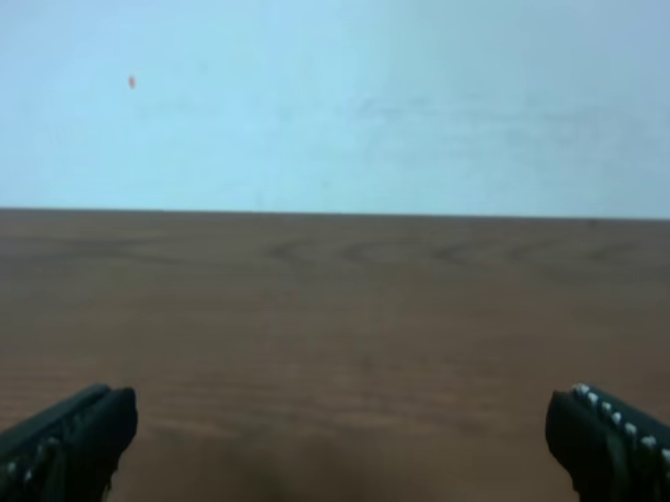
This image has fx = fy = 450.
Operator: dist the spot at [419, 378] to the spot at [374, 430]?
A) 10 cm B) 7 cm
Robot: B
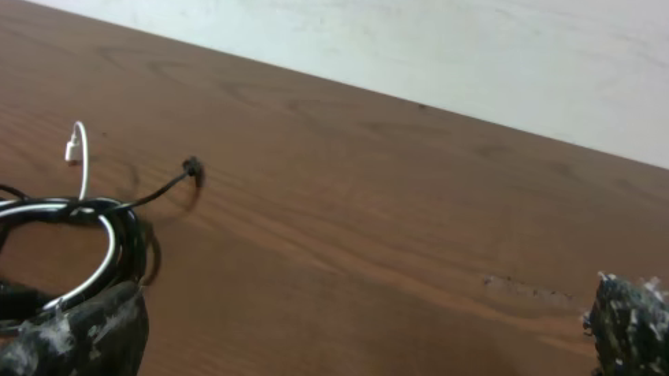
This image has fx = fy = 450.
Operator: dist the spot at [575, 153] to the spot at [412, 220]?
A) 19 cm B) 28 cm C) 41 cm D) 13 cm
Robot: B
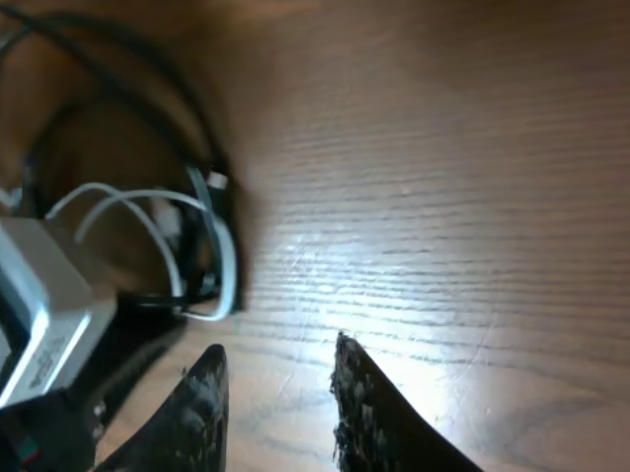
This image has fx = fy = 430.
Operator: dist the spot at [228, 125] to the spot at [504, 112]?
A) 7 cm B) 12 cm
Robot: B
